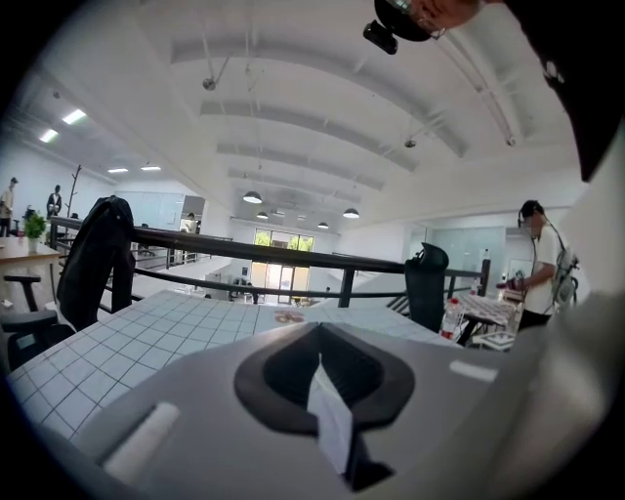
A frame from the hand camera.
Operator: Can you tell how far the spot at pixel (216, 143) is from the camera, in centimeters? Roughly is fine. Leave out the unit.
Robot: 312
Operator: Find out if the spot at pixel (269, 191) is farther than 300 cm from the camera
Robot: Yes
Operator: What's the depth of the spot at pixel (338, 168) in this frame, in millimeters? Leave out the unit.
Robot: 4170
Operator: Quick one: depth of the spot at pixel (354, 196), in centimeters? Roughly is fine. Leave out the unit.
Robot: 536
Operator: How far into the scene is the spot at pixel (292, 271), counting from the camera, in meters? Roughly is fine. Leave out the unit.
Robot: 6.35
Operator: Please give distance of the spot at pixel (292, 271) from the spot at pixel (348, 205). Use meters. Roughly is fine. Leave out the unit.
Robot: 3.72
